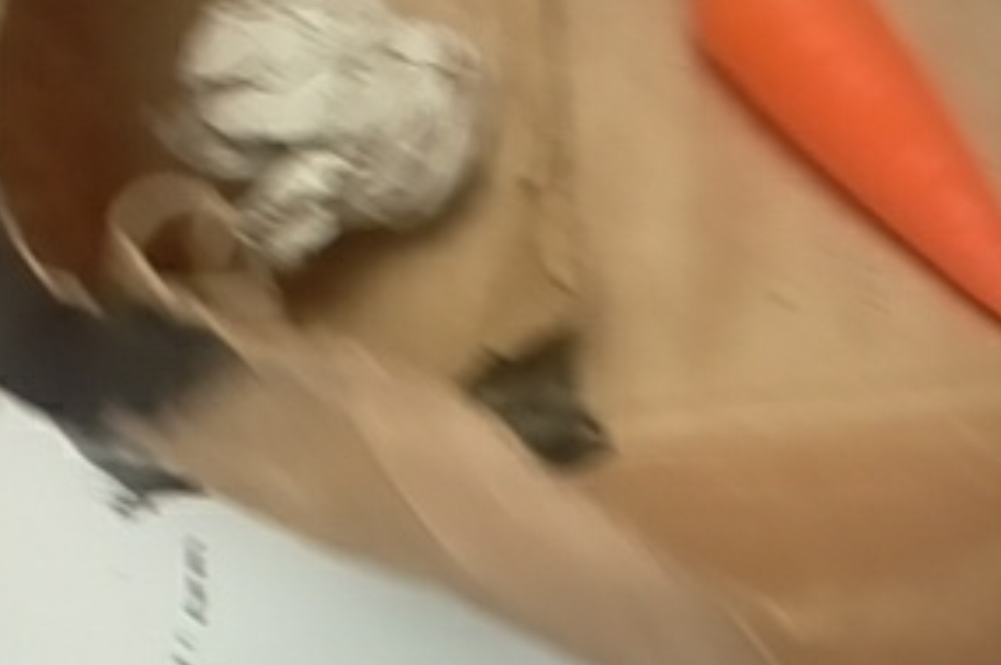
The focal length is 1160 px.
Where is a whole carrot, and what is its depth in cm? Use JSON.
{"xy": [859, 68], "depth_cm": 20.8}
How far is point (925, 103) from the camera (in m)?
0.210
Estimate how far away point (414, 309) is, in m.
0.226
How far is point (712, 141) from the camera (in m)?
0.222
